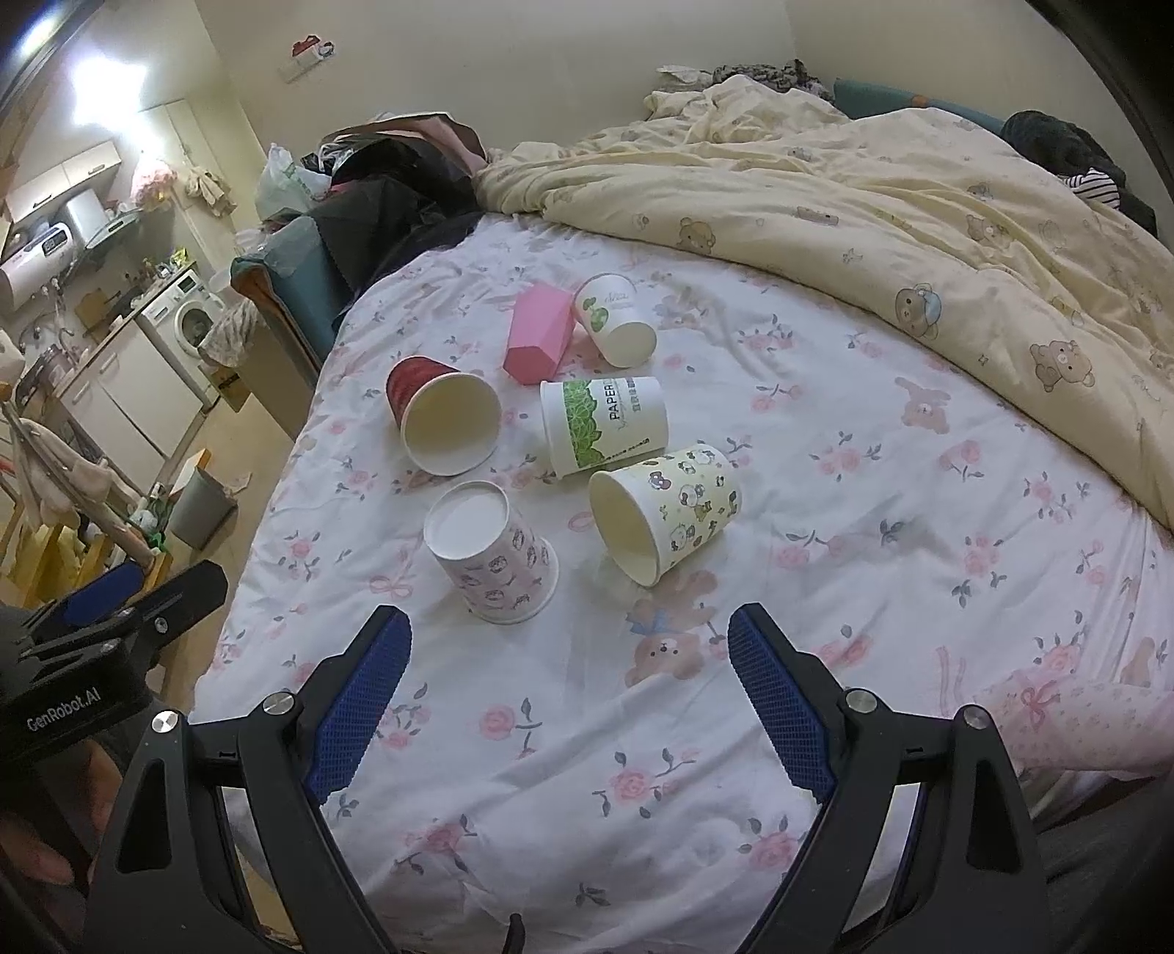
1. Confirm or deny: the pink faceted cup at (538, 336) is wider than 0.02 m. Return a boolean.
True
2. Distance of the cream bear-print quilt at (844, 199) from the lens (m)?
Around 0.410 m.
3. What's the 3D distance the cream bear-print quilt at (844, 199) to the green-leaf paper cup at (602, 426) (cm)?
Around 48.1 cm.
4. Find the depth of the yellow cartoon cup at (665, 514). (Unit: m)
Around 0.229 m.
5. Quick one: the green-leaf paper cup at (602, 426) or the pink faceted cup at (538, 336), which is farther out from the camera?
The pink faceted cup.
